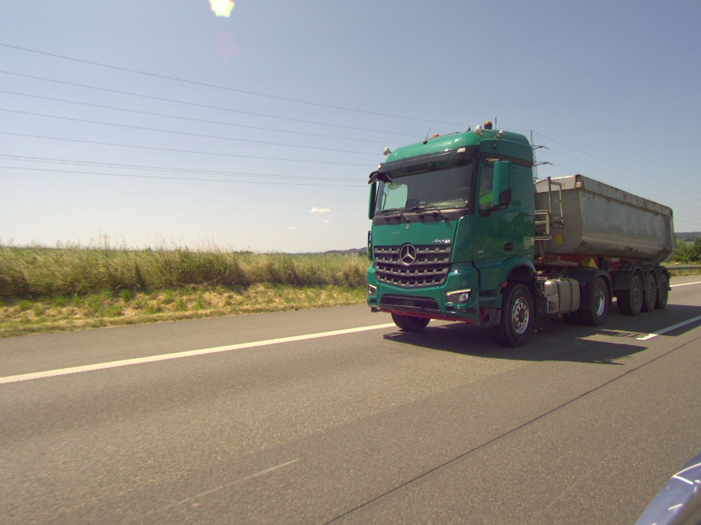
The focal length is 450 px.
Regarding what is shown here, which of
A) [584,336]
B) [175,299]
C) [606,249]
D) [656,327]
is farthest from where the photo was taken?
[175,299]

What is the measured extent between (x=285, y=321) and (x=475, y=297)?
186 inches

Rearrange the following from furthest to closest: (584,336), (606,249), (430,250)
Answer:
(606,249) → (584,336) → (430,250)

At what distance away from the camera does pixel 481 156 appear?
24.0 ft

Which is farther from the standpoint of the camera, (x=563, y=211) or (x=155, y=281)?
(x=155, y=281)

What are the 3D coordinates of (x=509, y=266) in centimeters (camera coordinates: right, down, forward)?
(258, 6, 756)

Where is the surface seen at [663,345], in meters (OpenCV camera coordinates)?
(5.24, 1.34, 7.99)

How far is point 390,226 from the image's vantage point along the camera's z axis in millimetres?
8395

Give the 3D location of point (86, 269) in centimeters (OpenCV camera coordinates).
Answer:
(-730, 20, 1215)

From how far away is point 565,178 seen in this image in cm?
1003

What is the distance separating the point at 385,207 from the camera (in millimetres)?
8801

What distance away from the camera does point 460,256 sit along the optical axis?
24.0 feet

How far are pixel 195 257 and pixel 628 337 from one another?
11772 mm

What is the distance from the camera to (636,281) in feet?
39.6

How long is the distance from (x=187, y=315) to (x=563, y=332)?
26.9 ft

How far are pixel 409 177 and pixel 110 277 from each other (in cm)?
865

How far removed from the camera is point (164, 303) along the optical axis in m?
12.5

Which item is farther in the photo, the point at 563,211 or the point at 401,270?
the point at 563,211

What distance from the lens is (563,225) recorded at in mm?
9703

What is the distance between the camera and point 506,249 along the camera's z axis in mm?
7657

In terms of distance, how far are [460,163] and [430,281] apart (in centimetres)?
199

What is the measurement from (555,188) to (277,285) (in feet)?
30.6

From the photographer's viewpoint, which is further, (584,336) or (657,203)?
(657,203)
